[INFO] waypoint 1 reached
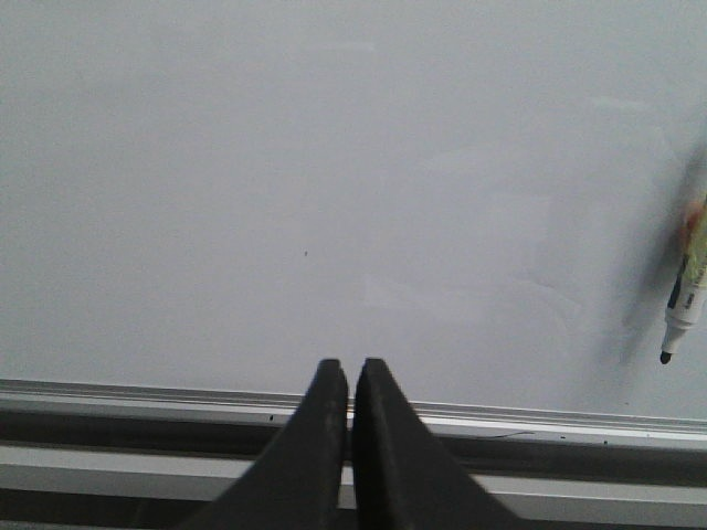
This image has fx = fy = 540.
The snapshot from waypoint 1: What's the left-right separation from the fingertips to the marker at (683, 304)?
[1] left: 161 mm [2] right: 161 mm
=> 2
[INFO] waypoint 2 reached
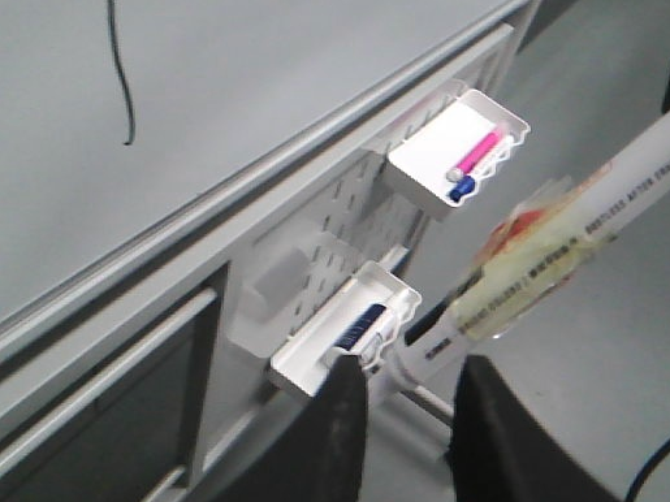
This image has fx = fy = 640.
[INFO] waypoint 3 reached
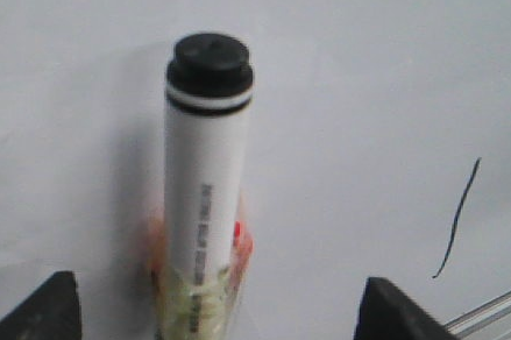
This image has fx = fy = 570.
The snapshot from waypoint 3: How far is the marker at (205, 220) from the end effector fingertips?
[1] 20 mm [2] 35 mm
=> 1
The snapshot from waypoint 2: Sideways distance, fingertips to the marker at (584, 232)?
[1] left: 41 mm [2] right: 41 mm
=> 2
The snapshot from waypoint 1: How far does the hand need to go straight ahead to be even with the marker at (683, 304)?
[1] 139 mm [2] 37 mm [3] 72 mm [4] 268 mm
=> 1
